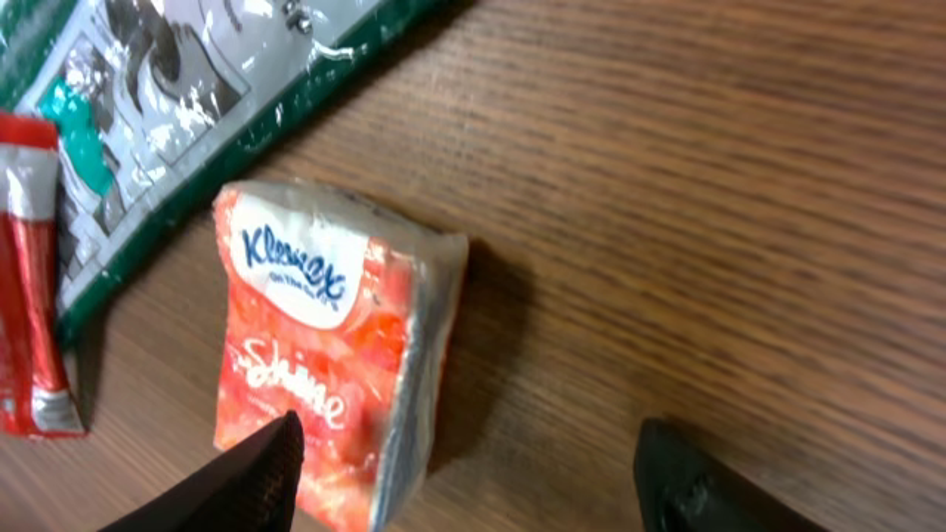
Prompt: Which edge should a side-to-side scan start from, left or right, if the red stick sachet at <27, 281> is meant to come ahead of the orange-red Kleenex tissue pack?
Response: left

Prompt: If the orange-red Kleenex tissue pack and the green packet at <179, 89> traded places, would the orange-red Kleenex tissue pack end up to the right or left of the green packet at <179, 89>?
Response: left

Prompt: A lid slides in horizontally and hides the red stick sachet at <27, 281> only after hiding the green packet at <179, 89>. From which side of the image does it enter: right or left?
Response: right

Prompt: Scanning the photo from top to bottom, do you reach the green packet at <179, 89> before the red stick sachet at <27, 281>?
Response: yes

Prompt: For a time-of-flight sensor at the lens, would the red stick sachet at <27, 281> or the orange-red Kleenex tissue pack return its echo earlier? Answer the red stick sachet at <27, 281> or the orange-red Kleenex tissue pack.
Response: the orange-red Kleenex tissue pack

